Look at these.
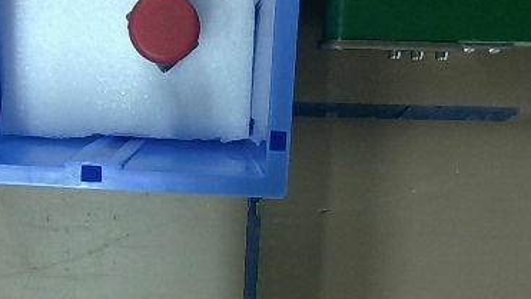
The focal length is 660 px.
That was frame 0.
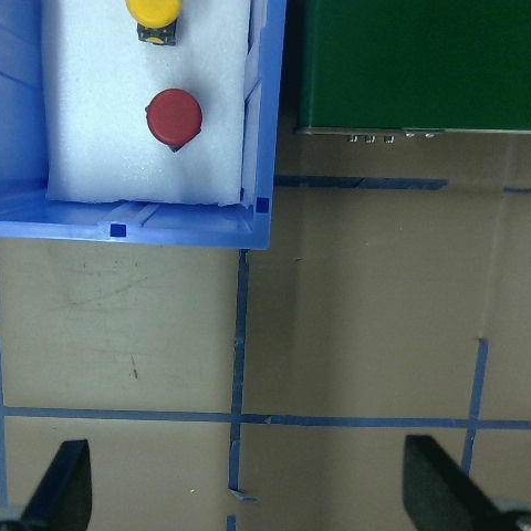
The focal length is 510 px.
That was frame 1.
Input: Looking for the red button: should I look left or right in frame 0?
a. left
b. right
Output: a
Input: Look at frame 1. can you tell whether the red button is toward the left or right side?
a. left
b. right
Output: a
